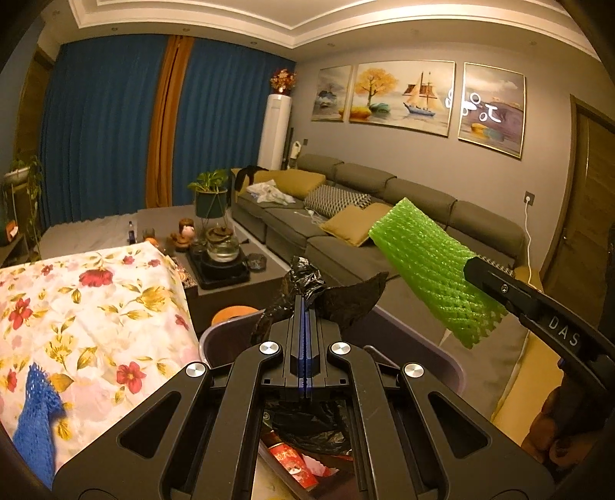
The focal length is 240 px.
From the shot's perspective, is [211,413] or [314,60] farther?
[314,60]

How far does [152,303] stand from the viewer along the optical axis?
291mm

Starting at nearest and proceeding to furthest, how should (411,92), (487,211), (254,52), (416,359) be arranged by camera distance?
(416,359) < (487,211) < (411,92) < (254,52)

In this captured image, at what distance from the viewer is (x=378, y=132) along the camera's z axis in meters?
2.155

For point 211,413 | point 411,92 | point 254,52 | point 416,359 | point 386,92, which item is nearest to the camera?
point 211,413

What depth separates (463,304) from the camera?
0.407 feet

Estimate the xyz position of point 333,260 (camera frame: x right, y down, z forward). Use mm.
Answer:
(181, 99, 1460)

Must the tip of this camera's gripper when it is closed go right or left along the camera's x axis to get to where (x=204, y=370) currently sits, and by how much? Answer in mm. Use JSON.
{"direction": "left", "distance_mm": 33}

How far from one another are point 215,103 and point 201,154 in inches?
28.91

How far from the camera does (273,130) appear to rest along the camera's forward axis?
117.15 inches

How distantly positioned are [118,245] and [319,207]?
1980 mm

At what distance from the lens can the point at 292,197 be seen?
2.474 m

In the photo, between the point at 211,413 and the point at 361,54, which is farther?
the point at 361,54

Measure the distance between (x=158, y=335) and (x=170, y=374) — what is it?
0.066 meters

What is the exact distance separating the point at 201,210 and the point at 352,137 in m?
1.943

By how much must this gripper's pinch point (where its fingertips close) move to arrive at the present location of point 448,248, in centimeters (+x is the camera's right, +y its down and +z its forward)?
(9.6, -3.3, 0.5)

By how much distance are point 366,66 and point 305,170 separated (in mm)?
1528

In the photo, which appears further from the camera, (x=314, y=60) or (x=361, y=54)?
(x=314, y=60)

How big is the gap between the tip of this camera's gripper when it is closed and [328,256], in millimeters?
1375

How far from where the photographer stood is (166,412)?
0.048 metres

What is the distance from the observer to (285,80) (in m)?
2.750

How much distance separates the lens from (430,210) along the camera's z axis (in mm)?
1680

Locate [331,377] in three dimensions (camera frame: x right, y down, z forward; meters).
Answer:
(0.009, 0.044, 0.069)

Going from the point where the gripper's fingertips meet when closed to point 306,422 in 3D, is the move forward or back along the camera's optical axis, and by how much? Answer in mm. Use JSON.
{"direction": "back", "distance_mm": 32}

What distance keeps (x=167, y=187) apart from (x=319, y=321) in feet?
10.459

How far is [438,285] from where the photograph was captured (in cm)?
12.9

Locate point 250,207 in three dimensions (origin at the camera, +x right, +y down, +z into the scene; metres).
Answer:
(-0.537, -0.369, 2.269)
